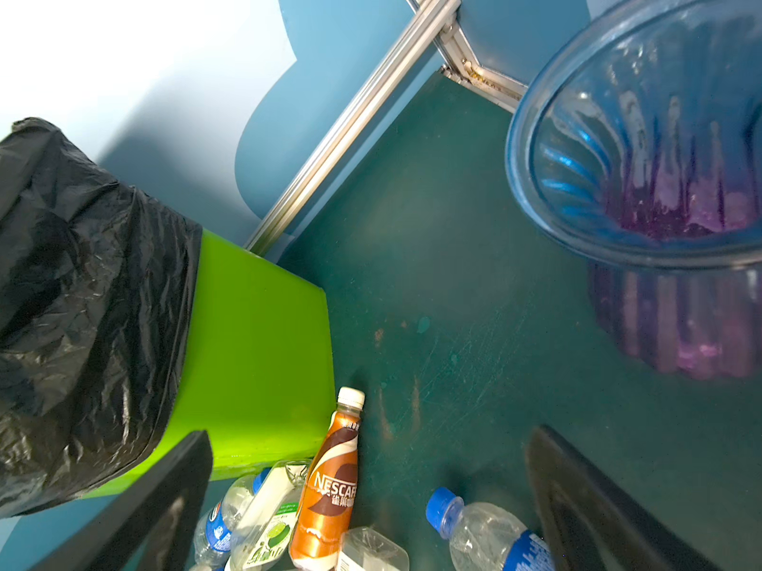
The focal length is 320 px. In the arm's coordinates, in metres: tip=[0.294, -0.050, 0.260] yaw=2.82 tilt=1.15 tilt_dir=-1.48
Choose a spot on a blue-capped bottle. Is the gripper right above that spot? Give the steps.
Blue-capped bottle: pixel (491, 542)
Where the gripper would land: (562, 455)
Offset right in the picture ≈ -0.052 m
Offset up in the picture ≈ -0.052 m
Picture right, in the arm's axes = (cos(yaw), sin(yaw)) = (cos(2.82), sin(2.82)) = (-0.949, 0.316)
Picture up, in the arm's axes = (-sin(yaw), cos(yaw)) = (-0.316, -0.949)
Move = offset right × picture right + offset up × picture up = -0.052 × (-0.949, 0.316) + (-0.052) × (-0.316, -0.949) = (0.066, 0.033) m
New position = tip + move = (0.294, -0.050) + (0.066, 0.033) = (0.360, -0.017) m
Length of the move = √(0.066² + 0.033²) = 0.074 m
Lined up (within 0.02 m)? 0.074 ≥ 0.02, so no
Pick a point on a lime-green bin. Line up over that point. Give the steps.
Lime-green bin: pixel (256, 387)
Where the gripper would land: (562, 455)
Offset right in the picture ≈ -0.258 m
Offset up in the picture ≈ 0.065 m
Picture right, in the arm's axes = (cos(yaw), sin(yaw)) = (cos(2.82), sin(2.82)) = (-0.949, 0.316)
Picture up, in the arm's axes = (-sin(yaw), cos(yaw)) = (-0.316, -0.949)
Move = offset right × picture right + offset up × picture up = -0.258 × (-0.949, 0.316) + 0.065 × (-0.316, -0.949) = (0.224, -0.143) m
New position = tip + move = (0.294, -0.050) + (0.224, -0.143) = (0.518, -0.193) m
Length of the move = √(0.224² + (-0.143)²) = 0.266 m
Already lined up (within 0.02 m)? 0.266 ≥ 0.02, so no
